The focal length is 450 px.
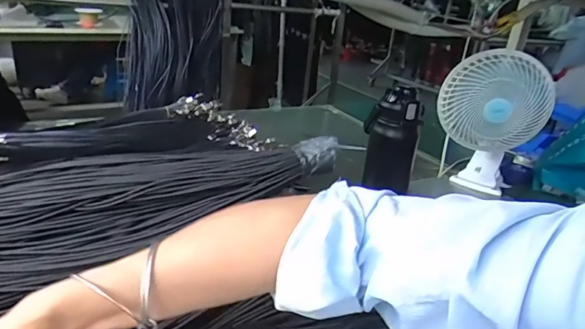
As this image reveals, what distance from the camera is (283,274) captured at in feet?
1.087

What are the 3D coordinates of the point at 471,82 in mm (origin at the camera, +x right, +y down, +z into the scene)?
(372, -171, 947)

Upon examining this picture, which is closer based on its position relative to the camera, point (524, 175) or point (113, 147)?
point (113, 147)

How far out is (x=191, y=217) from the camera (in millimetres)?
583

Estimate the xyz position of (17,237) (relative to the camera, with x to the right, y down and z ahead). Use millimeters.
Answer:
(-304, 80, 502)

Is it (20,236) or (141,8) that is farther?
(141,8)

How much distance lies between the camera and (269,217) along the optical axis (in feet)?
1.159

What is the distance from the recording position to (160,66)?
2.327m

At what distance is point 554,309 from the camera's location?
0.253m

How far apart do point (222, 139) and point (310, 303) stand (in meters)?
0.757

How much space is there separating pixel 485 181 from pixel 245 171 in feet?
2.296

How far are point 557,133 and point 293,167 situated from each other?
94.6 cm

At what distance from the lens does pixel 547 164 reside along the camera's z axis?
104.4 cm

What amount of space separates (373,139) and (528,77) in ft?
1.108

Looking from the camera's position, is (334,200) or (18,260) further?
(18,260)

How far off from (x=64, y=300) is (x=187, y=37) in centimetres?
223.3

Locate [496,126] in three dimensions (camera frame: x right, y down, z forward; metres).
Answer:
(0.419, -0.078, 0.931)

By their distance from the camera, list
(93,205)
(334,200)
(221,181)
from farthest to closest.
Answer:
(221,181) → (93,205) → (334,200)

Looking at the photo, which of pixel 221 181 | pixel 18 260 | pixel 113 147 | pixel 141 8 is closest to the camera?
pixel 18 260

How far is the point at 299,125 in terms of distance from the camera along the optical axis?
1623mm

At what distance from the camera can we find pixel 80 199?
55.4 centimetres

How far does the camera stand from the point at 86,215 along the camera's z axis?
0.548 meters

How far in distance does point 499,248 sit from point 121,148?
30.31 inches
